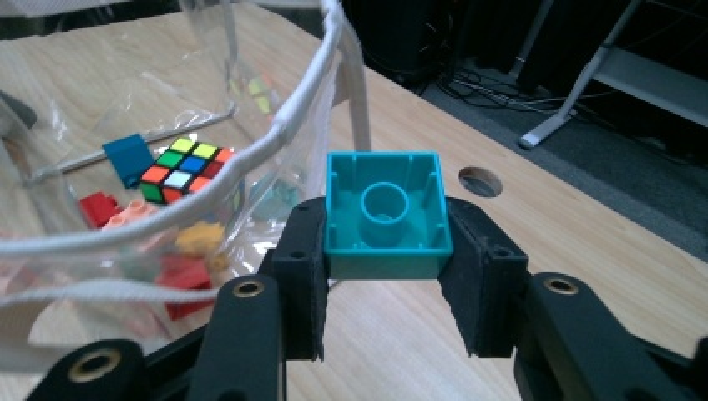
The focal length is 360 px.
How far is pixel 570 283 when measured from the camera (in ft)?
0.22

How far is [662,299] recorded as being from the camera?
32.4cm

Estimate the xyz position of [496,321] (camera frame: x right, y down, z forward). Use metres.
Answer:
(0.029, 0.024, 0.072)

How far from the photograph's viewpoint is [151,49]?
0.50 metres

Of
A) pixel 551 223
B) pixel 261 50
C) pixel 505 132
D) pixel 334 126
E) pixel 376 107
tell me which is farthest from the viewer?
pixel 505 132

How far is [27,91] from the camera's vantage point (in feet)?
1.32

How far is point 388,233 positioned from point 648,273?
0.38m

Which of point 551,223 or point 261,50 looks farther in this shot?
point 261,50

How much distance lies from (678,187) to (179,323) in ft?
6.53

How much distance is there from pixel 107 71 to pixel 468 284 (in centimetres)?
53.0

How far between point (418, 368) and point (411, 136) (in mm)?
272

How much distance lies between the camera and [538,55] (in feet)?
5.97

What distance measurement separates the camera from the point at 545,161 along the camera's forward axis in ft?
5.04

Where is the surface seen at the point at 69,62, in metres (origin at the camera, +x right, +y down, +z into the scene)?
(-0.355, -0.172, 0.451)

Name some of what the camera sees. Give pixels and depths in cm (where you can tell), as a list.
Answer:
- colour cube [184, 167]: 27.2 cm
- teal block [386, 216]

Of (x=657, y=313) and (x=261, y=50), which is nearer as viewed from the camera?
(x=657, y=313)

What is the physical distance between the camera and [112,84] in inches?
17.05

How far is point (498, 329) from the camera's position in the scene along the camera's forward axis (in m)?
0.07
